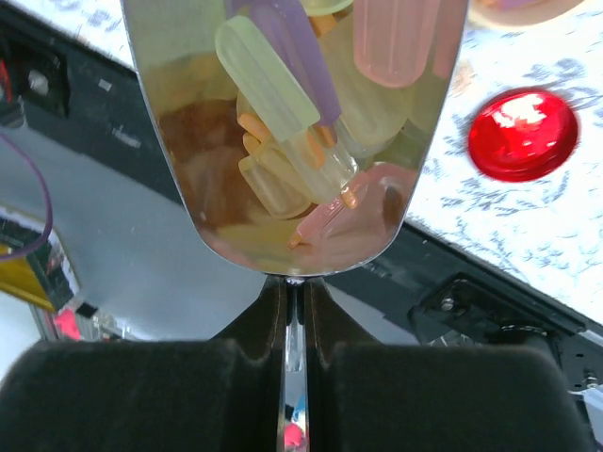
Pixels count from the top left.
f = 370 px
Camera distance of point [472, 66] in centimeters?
23.0cm
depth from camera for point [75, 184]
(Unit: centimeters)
44.3cm
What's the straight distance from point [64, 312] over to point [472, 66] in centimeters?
77.4cm
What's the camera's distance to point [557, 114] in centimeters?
23.0cm
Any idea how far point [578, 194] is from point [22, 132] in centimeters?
54.0cm
